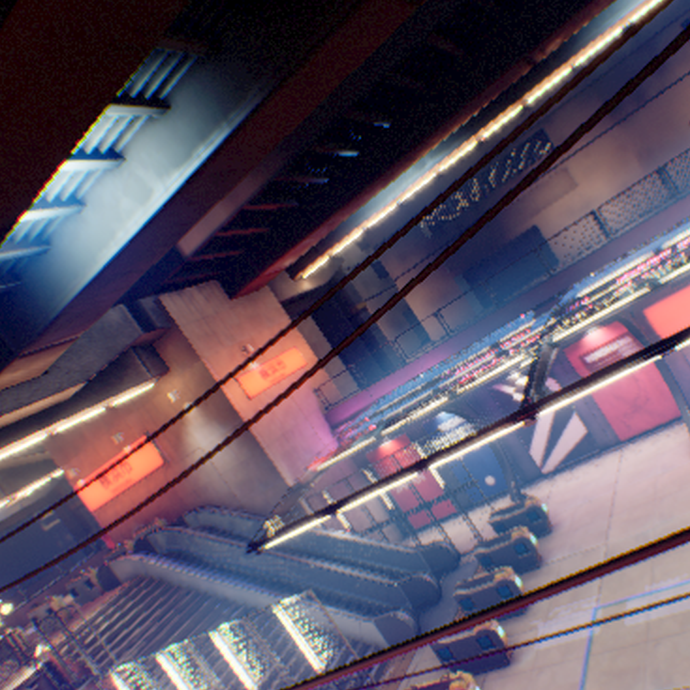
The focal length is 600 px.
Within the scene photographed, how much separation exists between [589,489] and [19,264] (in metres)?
19.0

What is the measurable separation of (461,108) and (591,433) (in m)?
13.2

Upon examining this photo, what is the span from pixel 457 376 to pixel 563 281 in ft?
18.2

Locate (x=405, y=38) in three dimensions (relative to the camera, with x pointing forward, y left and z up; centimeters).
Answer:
(1784, -187, 898)

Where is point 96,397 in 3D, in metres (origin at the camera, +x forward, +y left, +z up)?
(23.57, 8.94, -1.99)

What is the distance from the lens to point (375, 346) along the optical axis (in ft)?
123

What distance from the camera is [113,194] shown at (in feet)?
47.7

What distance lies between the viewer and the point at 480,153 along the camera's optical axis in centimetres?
4180

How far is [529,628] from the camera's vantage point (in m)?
15.6

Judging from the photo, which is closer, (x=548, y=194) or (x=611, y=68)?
(x=611, y=68)

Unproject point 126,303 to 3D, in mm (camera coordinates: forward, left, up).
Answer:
(26701, 8892, 1675)

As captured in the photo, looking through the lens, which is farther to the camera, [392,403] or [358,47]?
[392,403]

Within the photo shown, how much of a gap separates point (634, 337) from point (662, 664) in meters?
10.9

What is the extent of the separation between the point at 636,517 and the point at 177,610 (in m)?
16.1

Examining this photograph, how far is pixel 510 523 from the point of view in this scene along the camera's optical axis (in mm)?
20376

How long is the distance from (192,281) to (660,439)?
2073 cm

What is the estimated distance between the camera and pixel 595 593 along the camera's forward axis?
49.6ft

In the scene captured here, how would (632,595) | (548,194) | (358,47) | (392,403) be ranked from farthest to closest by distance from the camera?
(548,194)
(392,403)
(632,595)
(358,47)

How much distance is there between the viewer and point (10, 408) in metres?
19.8

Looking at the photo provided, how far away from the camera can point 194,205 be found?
15026 millimetres

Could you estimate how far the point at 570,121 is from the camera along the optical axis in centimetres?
3833

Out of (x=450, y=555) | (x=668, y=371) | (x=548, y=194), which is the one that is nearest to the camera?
(x=668, y=371)

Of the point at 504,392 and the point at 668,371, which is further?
the point at 504,392
